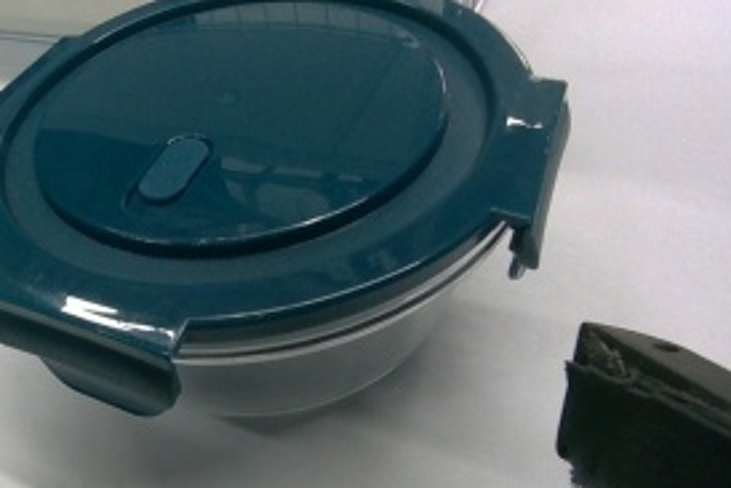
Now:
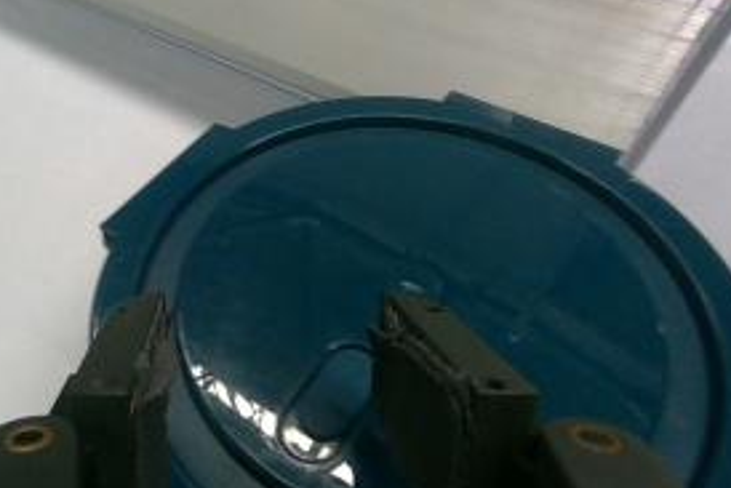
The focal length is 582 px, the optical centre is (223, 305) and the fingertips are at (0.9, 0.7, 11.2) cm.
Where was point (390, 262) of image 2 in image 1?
[208, 88]
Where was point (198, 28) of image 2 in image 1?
[70, 19]
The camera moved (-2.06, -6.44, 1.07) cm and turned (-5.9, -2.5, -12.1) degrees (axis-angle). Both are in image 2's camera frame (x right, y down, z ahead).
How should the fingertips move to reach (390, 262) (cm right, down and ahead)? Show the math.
In image 1: (208, 88)
Lens distortion: small
Corrected for the turn = (208, 88) rotated by (5.9, 2.5, 12.1) degrees = (288, 21)
Parallax in y = 21 − 262 = -241 px
Pixels from centre = 21 − 305 = -284 px
Depth = (focal length × move down − pixels from centre × move ahead) / parallax = (582 × (-6.44) − (-284) × 1.07) / (-241) = (-3748.08 − (-303.88)) / (-241) = -3444.2 / (-241) = 14.3 cm
Right of the camera = (x − centre x) × depth / focal length = (390 − 223) × 14.3 / 582 = 4.1 cm
Down from the camera = (y − centre y) × depth / focal length = (262 − 305) × 14.3 / 582 = -1.1 cm
Offset = (right, down, depth) − fingertips = (4.1, -1.1, 14.3) − (0.9, 0.7, 11.2) = (3.2, -1.8, 3.1) cm
Between the fingers? no
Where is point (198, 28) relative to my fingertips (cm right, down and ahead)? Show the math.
In image 1: (70, 19)
Lens distortion: small
Corrected for the turn = (70, 19) rotated by (5.9, 2.5, 12.1) degrees = (161, -82)
Parallax in y = -82 − 28 = -110 px
Pixels from centre = -82 − 305 = -387 px
Depth = (focal length × move down − pixels from centre × move ahead) / parallax = (582 × (-6.44) − (-387) × 1.07) / (-110) = (-3748.08 − (-414.09)) / (-110) = -3333.99 / (-110) = 30.3 cm
Right of the camera = (x − centre x) × depth / focal length = (198 − 223) × 30.3 / 582 = -1.3 cm
Down from the camera = (y − centre y) × depth / focal length = (28 − 305) × 30.3 / 582 = -14.4 cm
Offset = (right, down, depth) − fingertips = (-1.3, -14.4, 30.3) − (0.9, 0.7, 11.2) = (-2.2, -15.1, 19.1) cm
Between the fingers? no
